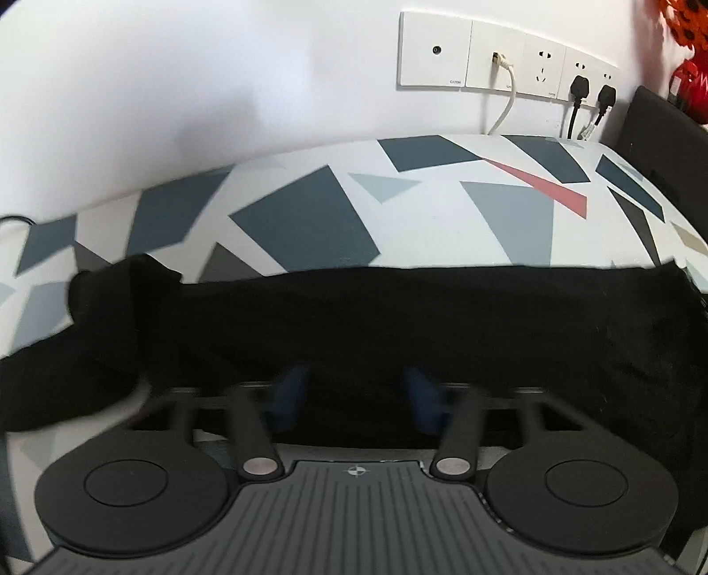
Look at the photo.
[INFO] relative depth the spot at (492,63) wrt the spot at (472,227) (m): 0.05
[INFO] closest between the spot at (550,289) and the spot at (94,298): spot at (94,298)
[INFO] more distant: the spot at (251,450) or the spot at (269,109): spot at (269,109)
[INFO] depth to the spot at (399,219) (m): 0.26
